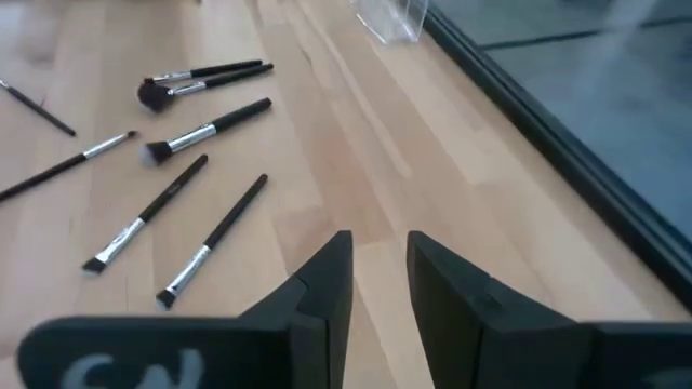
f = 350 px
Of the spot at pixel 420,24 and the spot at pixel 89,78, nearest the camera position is the spot at pixel 89,78.
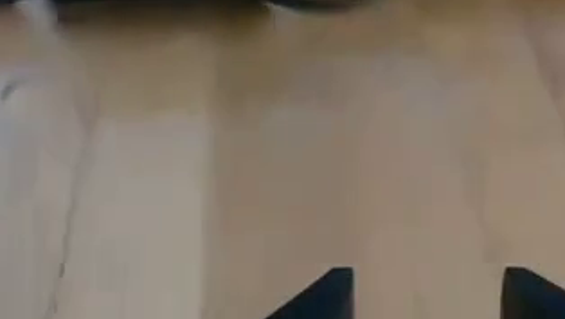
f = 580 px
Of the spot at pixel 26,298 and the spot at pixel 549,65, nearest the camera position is the spot at pixel 26,298.
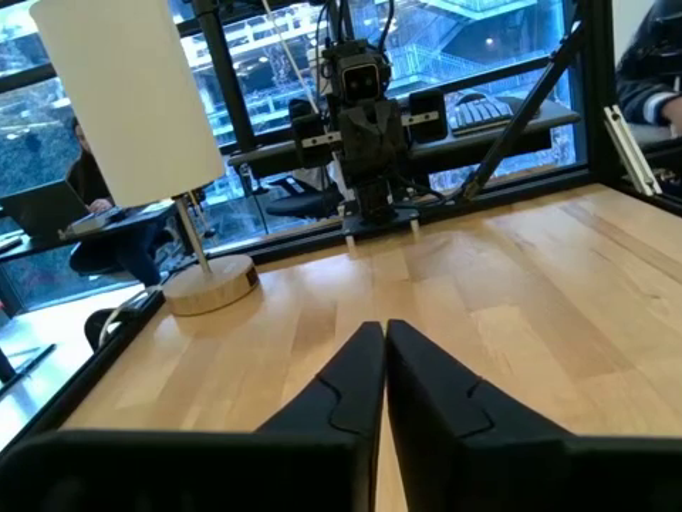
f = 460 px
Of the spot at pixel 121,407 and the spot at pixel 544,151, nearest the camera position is the spot at pixel 121,407.
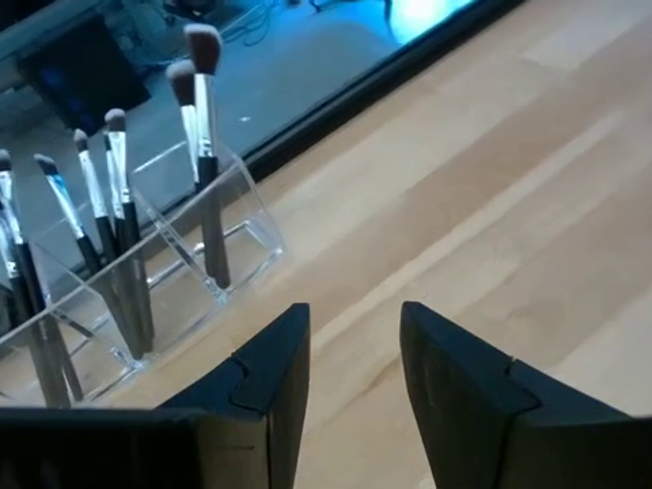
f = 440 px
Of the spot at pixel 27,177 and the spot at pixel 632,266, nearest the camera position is the spot at pixel 632,266.
